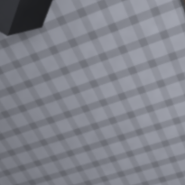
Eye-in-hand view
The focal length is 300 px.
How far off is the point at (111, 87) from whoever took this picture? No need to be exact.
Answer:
About 36 cm.
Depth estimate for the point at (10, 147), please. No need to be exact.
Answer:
44 cm.
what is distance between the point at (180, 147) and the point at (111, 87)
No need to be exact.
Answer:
That's roughly 11 cm.
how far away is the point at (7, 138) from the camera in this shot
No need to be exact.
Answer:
Around 44 cm.
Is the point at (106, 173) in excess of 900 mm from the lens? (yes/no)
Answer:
no
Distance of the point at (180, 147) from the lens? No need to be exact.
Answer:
Depth: 35 cm.
